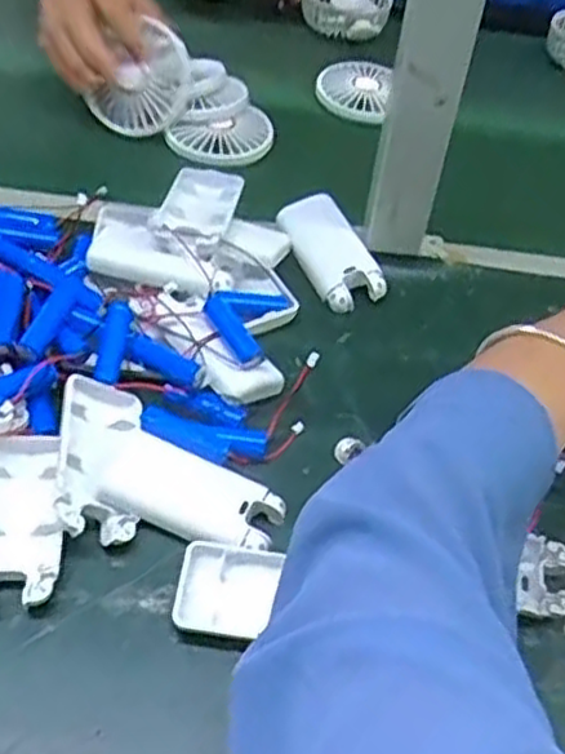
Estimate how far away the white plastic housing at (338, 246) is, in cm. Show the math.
Edge pixels: (306, 197), (374, 302)
Physical size ≈ 8.6 cm
Apparent size = √((374 − 306)² + (302 − 197)²) = 125 px
Focal length ≈ 870 px
Depth = focal length × physical size ÷ apparent size = 870 × 8.6 ÷ 125 = 59.9 cm
